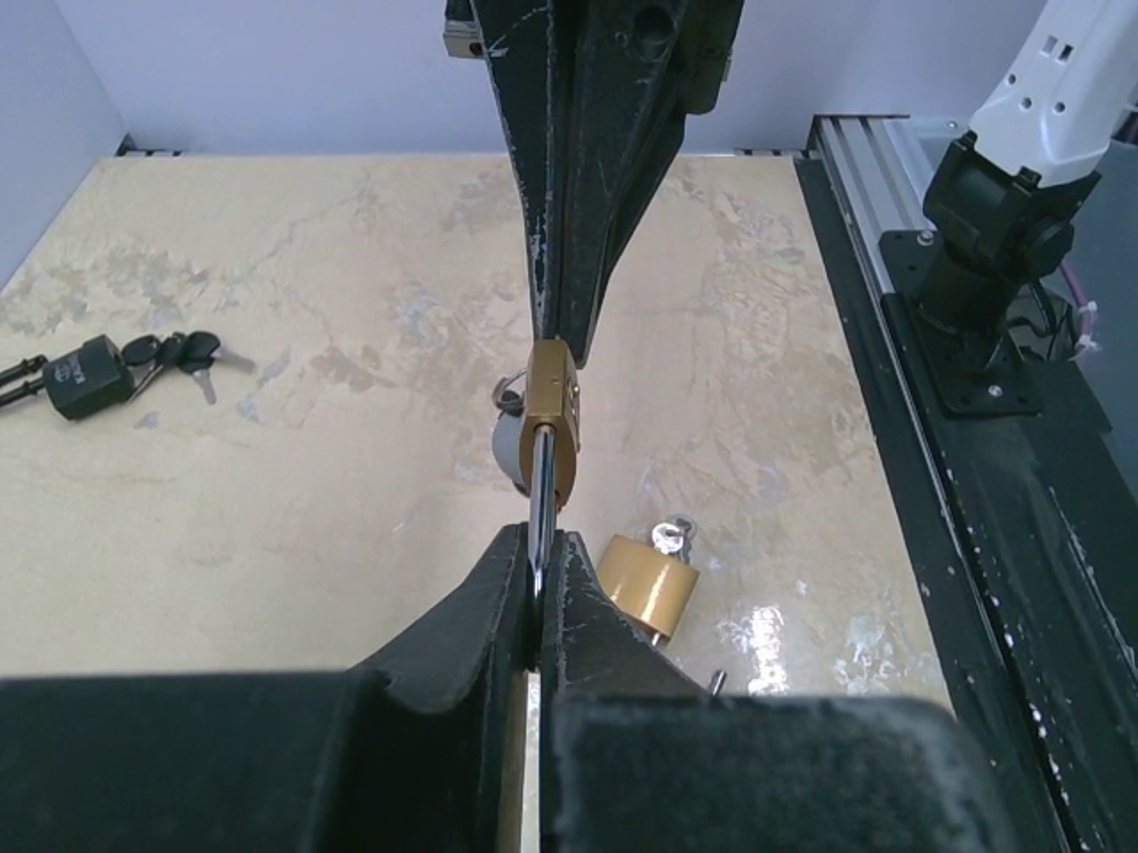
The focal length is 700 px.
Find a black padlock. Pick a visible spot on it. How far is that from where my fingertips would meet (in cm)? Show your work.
Where the fingertips would meet: pixel (542, 546), depth ≈ 14.8 cm
Black padlock: pixel (89, 381), depth ≈ 48.7 cm
Forward = object depth − fingertip depth = 48.7 − 14.8 = 33.9 cm
Right of the fingertips ≈ -34.1 cm
Down from the fingertips ≈ -6.1 cm
Total distance = √(forward² + right² + down²) = √(33.9² + (-34.1)² + (-6.1)²) = 48.5 cm
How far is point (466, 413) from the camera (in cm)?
50.0
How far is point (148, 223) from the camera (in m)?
0.63
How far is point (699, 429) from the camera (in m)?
0.49
